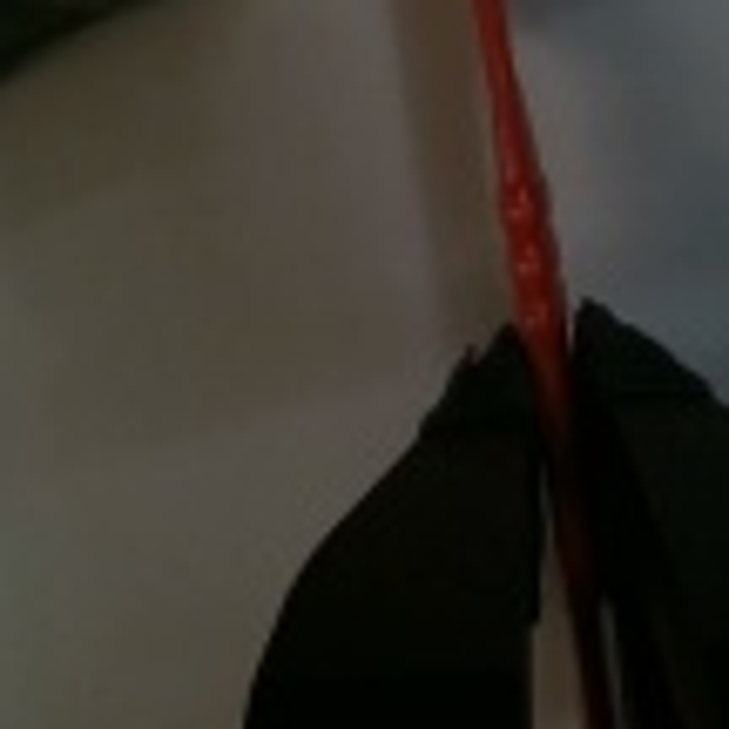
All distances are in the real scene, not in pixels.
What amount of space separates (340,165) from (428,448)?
70mm

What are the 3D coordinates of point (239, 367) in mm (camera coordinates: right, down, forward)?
(-19, 0, 175)

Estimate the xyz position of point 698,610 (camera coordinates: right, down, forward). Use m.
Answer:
(0.025, 0.014, 0.078)

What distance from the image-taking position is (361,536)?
9.1cm

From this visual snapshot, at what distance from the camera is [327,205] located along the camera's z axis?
0.17 metres

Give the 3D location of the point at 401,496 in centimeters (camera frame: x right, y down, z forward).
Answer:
(0.4, 0.9, 9.6)

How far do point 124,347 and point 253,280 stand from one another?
22mm

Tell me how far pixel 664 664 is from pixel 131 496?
11.2 centimetres

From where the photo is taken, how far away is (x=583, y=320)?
0.13 meters

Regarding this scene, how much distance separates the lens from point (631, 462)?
98mm

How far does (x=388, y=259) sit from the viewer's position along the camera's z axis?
169mm

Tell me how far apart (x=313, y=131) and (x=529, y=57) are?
35mm

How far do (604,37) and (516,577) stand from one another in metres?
0.10

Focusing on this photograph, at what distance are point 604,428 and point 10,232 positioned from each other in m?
0.11

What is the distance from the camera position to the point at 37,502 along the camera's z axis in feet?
0.60

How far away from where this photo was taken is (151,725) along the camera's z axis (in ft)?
0.61

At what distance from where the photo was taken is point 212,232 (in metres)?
0.17

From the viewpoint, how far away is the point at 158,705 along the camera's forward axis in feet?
0.61
